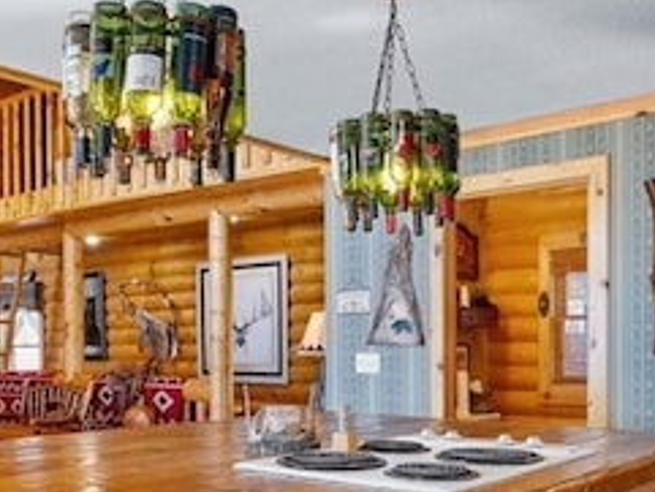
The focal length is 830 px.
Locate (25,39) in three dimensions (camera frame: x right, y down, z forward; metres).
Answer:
(-1.15, -0.77, 3.17)

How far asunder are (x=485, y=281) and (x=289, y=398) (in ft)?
7.46

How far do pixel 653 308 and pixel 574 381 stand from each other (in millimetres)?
3183

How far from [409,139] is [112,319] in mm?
7614

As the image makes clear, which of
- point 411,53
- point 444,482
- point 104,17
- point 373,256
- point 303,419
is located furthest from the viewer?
point 373,256

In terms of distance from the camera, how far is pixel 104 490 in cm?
150

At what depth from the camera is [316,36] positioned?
3257 mm

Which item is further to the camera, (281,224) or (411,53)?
(281,224)

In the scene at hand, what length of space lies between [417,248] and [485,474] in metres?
2.94

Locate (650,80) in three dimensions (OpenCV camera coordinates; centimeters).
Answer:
(137, -69, 378)

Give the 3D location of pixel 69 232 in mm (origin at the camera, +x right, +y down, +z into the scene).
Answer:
(-2494, -114, 7849)

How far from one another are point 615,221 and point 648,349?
616mm

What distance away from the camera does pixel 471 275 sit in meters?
7.20

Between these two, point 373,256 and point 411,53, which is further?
point 373,256

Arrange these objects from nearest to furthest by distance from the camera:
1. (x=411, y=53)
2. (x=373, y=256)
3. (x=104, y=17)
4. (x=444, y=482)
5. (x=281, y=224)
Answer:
(x=444, y=482) < (x=104, y=17) < (x=411, y=53) < (x=373, y=256) < (x=281, y=224)

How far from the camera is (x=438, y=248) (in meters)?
4.53

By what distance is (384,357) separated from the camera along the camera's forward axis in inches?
186

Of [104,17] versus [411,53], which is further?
[411,53]

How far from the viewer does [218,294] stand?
661cm

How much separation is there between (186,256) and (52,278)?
6.26 feet

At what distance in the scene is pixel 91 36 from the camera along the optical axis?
195 cm

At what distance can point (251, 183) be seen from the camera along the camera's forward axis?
20.3 ft

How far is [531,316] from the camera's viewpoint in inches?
281
